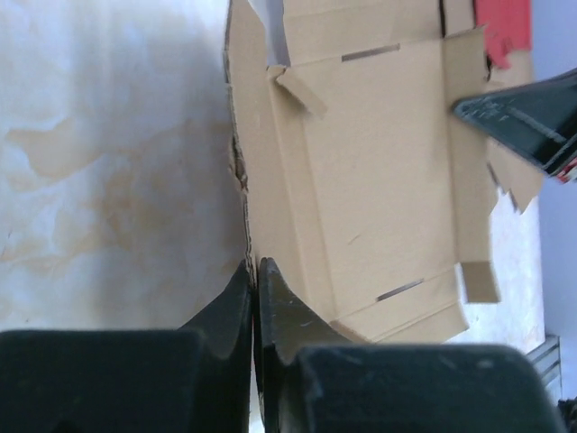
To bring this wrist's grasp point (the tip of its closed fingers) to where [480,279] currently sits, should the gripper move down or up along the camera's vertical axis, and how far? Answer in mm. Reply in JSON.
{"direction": "down", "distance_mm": 33}

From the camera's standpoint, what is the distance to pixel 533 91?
11.68 inches

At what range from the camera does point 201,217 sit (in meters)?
0.24

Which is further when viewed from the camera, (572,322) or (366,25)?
(572,322)

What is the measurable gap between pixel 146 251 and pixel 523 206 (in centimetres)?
63.8

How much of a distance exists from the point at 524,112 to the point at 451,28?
23.3 centimetres

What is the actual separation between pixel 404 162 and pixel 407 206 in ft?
0.11

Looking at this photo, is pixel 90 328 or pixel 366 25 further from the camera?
pixel 366 25

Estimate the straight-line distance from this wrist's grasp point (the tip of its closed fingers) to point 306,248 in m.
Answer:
0.13

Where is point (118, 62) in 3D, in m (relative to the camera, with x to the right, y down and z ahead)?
(-0.094, -0.085, 0.207)

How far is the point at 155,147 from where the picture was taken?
0.722ft

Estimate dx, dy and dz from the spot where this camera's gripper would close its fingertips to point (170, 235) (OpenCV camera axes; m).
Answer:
(-0.058, -0.008, 0.076)

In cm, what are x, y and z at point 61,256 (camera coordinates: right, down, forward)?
(-11.2, 2.0, 18.3)

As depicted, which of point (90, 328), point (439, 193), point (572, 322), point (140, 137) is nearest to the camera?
point (90, 328)

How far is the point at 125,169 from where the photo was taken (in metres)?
0.21

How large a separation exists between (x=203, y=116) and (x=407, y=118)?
0.525ft

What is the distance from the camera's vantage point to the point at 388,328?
0.31 metres

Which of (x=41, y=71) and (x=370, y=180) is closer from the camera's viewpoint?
(x=41, y=71)

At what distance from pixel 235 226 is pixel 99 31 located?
137mm

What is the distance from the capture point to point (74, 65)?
0.625ft

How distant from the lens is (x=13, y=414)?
0.03 metres

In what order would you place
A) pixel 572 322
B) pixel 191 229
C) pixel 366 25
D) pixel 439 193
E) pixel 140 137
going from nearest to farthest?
pixel 140 137 < pixel 191 229 < pixel 366 25 < pixel 439 193 < pixel 572 322

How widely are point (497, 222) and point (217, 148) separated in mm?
483

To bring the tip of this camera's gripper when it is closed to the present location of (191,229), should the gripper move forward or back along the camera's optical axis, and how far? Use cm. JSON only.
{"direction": "forward", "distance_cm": 8.6}

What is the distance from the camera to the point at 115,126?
20.4 cm

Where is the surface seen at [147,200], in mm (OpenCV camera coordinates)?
(-80, -9, 215)

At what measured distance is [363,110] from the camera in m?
0.29
